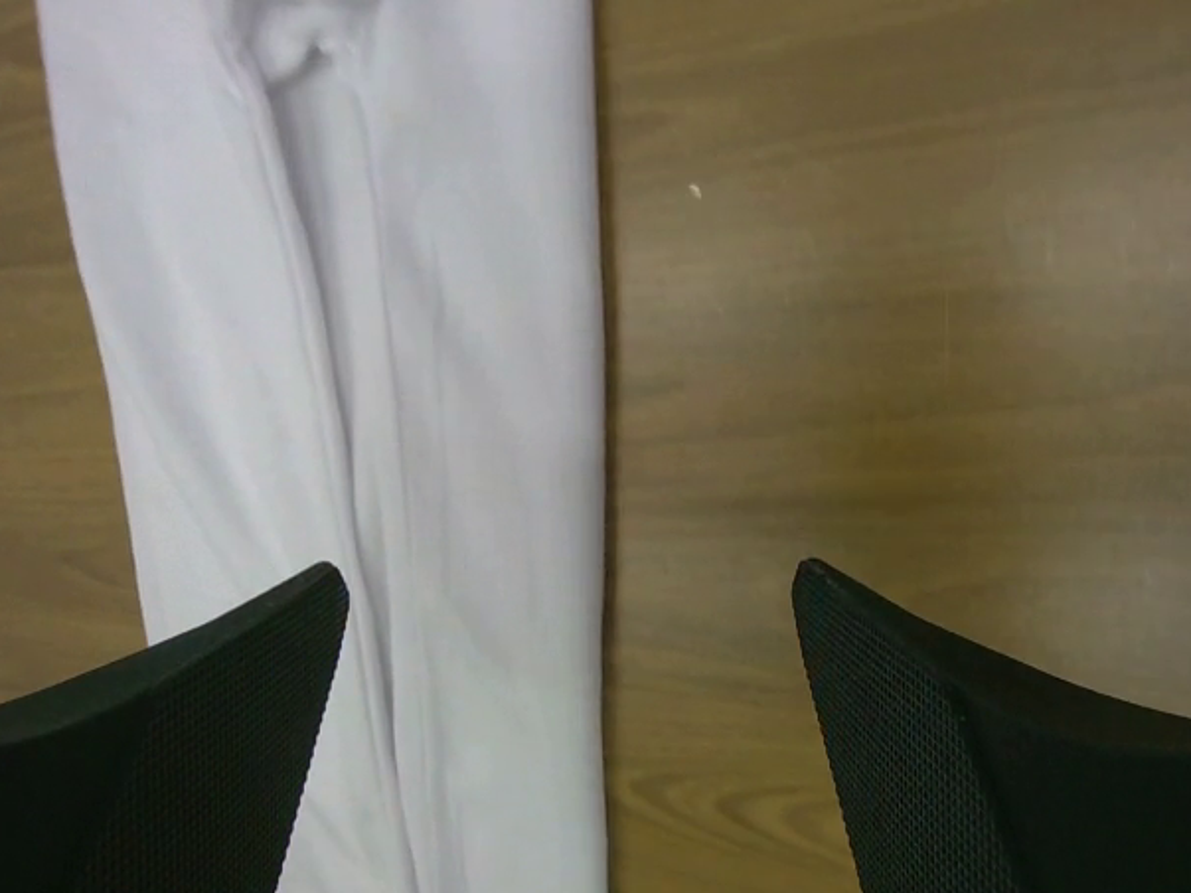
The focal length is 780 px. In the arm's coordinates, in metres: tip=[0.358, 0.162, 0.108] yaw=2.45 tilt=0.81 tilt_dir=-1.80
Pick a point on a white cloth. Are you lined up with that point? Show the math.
White cloth: at (334, 206)
Where the gripper would land, going straight down: (707, 496)
Offset right in the image ≈ -0.133 m
Offset up in the image ≈ 0.093 m
Image right, in the arm's axes = (cos(yaw), sin(yaw)) = (cos(2.45), sin(2.45)) = (-0.770, 0.638)
Image up, in the arm's axes = (-sin(yaw), cos(yaw)) = (-0.638, -0.770)
Move = offset right * image right + offset up * image up = -0.133 * (-0.770, 0.638) + 0.093 * (-0.638, -0.770) = (0.043, -0.156) m
New position = tip + move = (0.358, 0.162) + (0.043, -0.156) = (0.401, 0.006) m
Length of the move = sqrt(0.043^2 + (-0.156)^2) = 0.162 m
Lined up (within 0.02 m)? 0.162 >= 0.02, so no
